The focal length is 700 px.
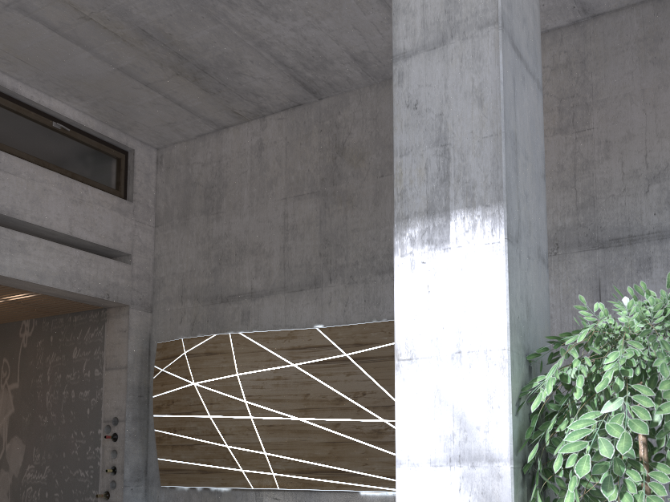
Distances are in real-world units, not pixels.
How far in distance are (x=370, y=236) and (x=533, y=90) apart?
3.92 m

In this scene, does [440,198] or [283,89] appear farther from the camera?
[283,89]

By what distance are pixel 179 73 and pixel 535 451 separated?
5.68 m

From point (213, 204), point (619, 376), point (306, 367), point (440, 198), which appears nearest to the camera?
point (619, 376)

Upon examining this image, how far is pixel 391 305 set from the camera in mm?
6320

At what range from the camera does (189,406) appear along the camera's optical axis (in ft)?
22.7

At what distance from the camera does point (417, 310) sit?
2.37 m

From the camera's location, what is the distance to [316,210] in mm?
7023

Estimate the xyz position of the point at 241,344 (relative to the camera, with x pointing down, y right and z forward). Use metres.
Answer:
(0.90, -0.91, 6.82)

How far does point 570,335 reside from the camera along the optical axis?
2199mm

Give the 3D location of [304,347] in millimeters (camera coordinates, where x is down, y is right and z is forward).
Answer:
(905, -289, 6600)

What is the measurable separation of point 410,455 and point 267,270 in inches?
198

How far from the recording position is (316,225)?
698 centimetres

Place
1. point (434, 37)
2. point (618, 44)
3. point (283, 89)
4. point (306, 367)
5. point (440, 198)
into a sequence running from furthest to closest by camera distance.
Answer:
1. point (283, 89)
2. point (306, 367)
3. point (618, 44)
4. point (434, 37)
5. point (440, 198)

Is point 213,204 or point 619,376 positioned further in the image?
point 213,204

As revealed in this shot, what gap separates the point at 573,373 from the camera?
217cm

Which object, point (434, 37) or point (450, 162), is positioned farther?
point (434, 37)

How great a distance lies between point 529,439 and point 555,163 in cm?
402

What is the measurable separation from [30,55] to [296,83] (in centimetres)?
233

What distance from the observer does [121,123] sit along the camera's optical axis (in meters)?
7.84

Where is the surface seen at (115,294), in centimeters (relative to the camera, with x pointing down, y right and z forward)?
(47, -230, 752)

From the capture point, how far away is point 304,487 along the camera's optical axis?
20.5 feet

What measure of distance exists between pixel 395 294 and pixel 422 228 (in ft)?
0.79
